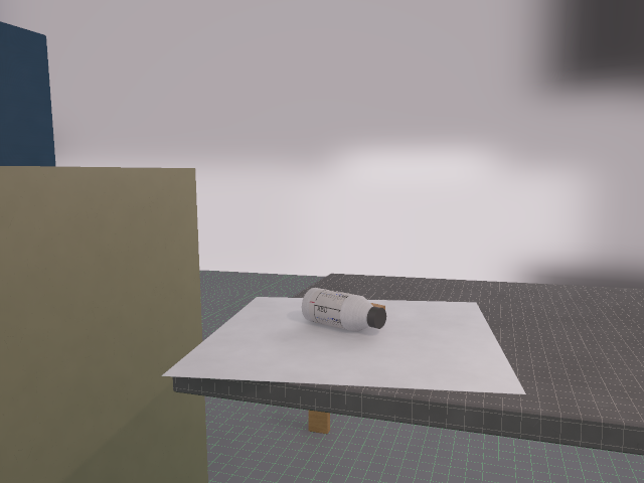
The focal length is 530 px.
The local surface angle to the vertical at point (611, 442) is 0 degrees.
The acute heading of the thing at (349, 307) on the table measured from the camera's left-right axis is 42 degrees.
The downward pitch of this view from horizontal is 7 degrees.
